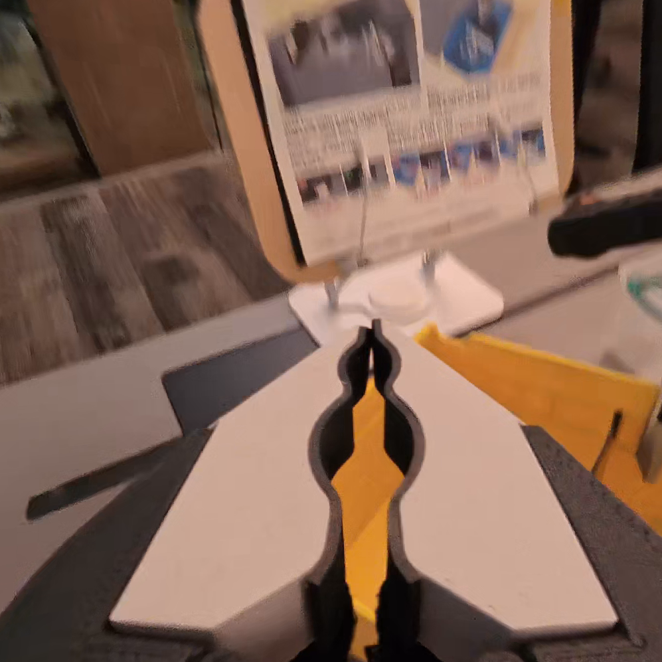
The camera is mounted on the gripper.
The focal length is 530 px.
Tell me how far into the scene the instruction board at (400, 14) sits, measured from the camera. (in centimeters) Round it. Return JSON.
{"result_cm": 44}

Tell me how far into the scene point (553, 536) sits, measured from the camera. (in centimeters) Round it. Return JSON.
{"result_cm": 7}

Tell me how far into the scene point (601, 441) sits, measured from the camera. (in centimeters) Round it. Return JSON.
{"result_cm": 34}

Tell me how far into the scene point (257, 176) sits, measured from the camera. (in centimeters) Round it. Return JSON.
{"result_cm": 44}

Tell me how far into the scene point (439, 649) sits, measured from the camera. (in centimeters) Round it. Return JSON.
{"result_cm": 7}

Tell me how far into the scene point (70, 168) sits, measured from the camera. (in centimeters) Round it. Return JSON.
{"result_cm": 267}

